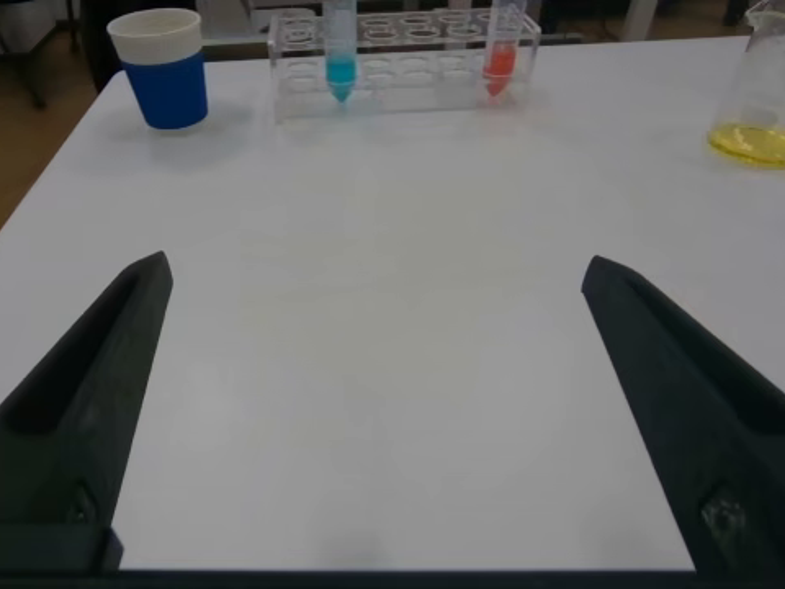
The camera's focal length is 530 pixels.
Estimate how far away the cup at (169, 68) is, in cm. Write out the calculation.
Physical size ≈ 6.4 cm
Endpoints: (126, 72), (203, 66)
Size in the image = √((203 - 126)² + (72 - 66)²) = 77 px
Distance from the camera = focal length × physical size / size in the image = 530 × 6.4 / 77 = 44.1 cm
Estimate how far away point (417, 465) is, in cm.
24.4
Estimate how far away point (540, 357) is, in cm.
28.7
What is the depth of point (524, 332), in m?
0.30
